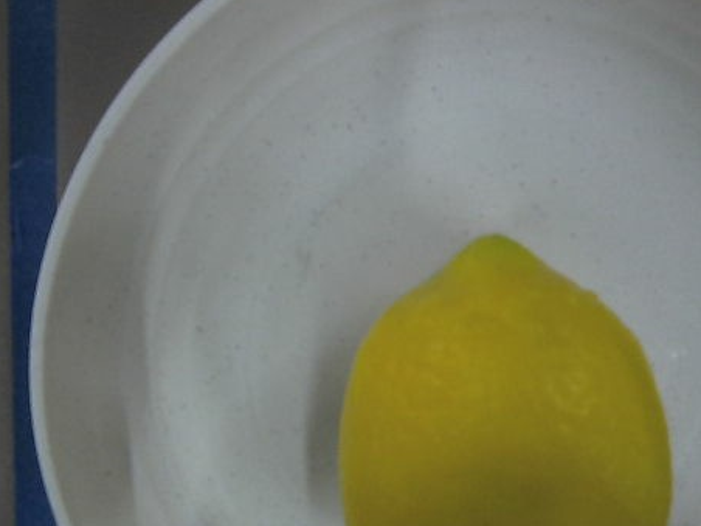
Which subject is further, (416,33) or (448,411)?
(416,33)

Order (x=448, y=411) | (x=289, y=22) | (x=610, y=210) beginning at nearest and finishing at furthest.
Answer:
(x=448, y=411) < (x=289, y=22) < (x=610, y=210)

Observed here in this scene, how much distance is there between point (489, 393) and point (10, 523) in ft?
0.417

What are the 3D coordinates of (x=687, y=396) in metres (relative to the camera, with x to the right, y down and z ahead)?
(0.083, 0.033, 0.174)

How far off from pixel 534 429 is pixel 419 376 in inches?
0.81

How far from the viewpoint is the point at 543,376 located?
11.5cm

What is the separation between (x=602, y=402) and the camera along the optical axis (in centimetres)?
11.5

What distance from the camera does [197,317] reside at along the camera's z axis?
0.163 m

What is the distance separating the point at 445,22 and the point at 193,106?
0.056 metres

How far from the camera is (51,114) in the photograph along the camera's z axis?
16.0 cm

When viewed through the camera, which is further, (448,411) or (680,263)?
(680,263)

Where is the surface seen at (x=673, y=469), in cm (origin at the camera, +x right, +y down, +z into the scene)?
(8.1, 5.2, 17.7)

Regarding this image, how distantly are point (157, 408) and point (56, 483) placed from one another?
0.027 m

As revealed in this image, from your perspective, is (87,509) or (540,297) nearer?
(540,297)

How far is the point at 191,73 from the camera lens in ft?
0.459

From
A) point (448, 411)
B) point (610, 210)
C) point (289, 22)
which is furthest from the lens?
point (610, 210)

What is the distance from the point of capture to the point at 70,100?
16.0cm

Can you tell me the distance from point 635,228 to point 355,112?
0.070 m

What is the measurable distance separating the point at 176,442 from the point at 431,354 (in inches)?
2.92

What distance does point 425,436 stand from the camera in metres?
0.120

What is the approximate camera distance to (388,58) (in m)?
0.156

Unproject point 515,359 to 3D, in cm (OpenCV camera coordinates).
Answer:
(2.7, 1.6, 11.7)

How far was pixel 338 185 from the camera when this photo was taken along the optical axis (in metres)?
0.162
